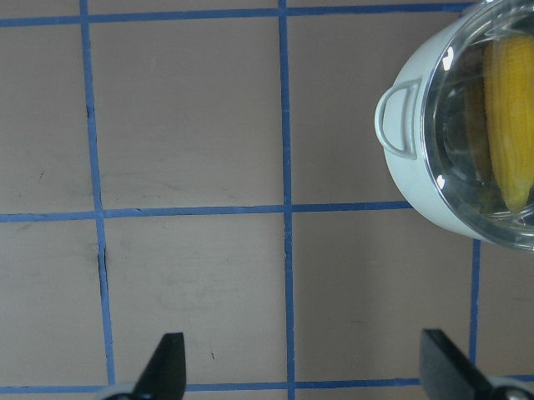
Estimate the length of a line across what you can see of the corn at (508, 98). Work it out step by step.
Actual size ≈ 17.5 cm
Edges: (508, 37), (508, 208)
Apparent size = 208 − 37 = 171 px
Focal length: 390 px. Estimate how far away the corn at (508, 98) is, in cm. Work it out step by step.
Distance from the camera = focal length × actual size / apparent size = 390 × 17.5 / 171 = 39.9 cm
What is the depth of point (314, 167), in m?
0.483
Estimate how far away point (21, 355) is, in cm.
51.5
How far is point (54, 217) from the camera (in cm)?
49.3
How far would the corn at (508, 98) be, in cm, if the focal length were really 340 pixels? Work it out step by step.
Distance from the camera = focal length × actual size / apparent size = 340 × 17.5 / 171 = 34.8 cm
